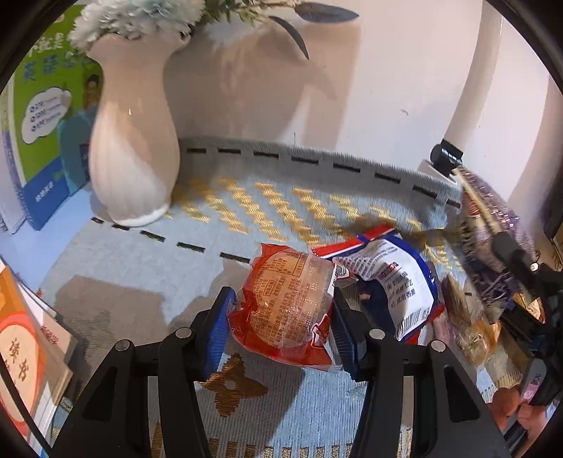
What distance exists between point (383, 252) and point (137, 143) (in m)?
0.213

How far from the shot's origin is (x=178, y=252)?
0.190m

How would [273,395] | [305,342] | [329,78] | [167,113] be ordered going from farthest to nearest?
[329,78] > [167,113] > [273,395] > [305,342]

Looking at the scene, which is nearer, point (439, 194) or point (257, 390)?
point (257, 390)

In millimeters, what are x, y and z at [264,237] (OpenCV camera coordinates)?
(-19, 3, 229)

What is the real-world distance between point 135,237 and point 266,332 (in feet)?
0.575

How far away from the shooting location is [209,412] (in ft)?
0.324

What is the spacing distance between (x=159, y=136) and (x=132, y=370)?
0.183 metres

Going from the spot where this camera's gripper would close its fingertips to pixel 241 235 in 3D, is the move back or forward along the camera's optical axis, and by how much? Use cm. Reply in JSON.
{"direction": "forward", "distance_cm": 9.4}

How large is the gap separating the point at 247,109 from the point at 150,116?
131mm

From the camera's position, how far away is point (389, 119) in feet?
0.709

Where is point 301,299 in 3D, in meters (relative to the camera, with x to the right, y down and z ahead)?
(0.009, 0.032, 0.102)

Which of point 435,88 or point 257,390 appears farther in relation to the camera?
point 435,88

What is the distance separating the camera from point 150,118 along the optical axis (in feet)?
0.463

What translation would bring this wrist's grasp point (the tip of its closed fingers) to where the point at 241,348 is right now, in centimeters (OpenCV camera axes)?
(-2.9, 4.8, 0.9)

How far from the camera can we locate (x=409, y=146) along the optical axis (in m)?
0.232

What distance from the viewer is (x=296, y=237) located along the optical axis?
238 millimetres

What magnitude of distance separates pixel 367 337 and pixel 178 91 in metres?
0.316

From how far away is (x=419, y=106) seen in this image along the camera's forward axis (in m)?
0.195

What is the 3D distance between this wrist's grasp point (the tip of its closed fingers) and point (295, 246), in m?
0.103

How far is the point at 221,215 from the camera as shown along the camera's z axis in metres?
0.236

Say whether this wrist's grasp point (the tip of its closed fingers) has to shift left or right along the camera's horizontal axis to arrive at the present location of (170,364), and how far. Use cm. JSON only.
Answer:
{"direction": "left", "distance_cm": 3.6}

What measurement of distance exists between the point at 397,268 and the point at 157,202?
226mm

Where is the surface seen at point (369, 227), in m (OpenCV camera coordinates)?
(0.095, -0.007, 0.220)

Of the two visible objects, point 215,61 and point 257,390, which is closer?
point 257,390

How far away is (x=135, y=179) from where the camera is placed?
15.5 centimetres

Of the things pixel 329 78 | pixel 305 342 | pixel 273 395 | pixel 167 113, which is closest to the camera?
pixel 305 342
